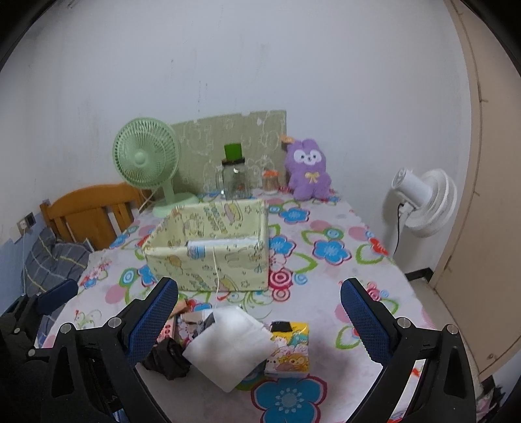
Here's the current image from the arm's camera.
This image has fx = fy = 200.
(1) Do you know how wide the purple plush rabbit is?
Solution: Around 12.5 cm, I'd say.
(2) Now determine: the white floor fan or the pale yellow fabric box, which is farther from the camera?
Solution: Looks like the white floor fan.
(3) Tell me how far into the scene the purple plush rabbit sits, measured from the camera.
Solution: 58.0 cm.
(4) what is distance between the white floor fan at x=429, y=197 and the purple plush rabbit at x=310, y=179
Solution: Somewhere around 47.4 cm.
